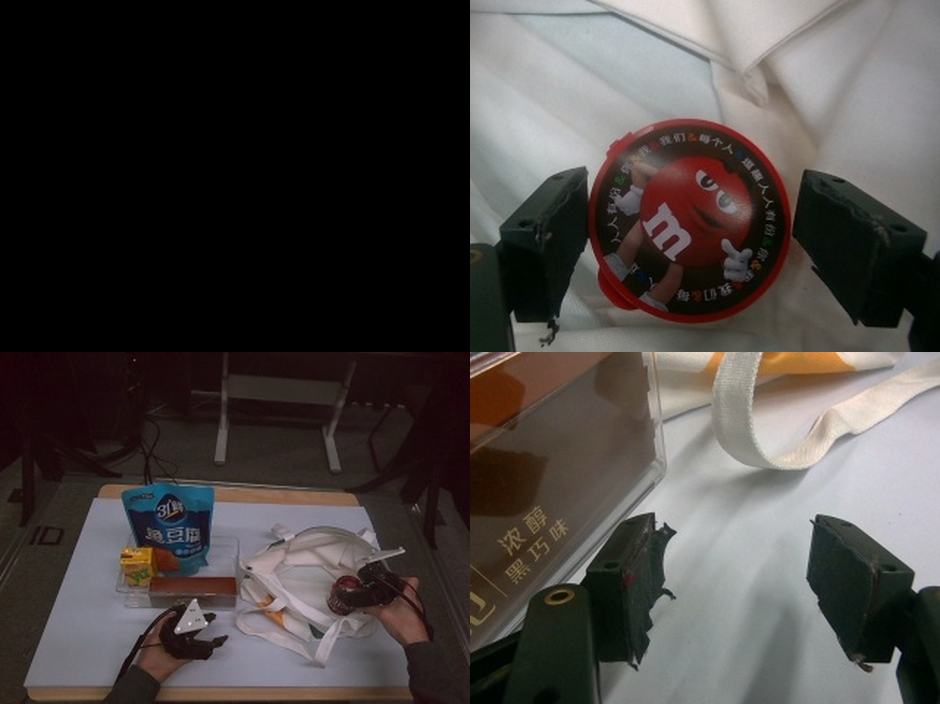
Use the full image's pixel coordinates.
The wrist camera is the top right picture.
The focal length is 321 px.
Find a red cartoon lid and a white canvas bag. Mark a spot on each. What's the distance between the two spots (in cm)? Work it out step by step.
Red cartoon lid: at (688, 220), depth ≈ 9.6 cm
White canvas bag: at (495, 110), depth ≈ 18.0 cm
Difference in the image plane ≈ 11.3 cm
Depth difference = 18.0 - 9.6 = 8.4 cm
Straight-line distance = √(difference in the image plane² + depth difference²) = √(11.3² + 8.4²) = 14.1 cm
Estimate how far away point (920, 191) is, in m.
0.101
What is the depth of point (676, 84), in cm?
19.1
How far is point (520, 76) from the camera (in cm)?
18.6
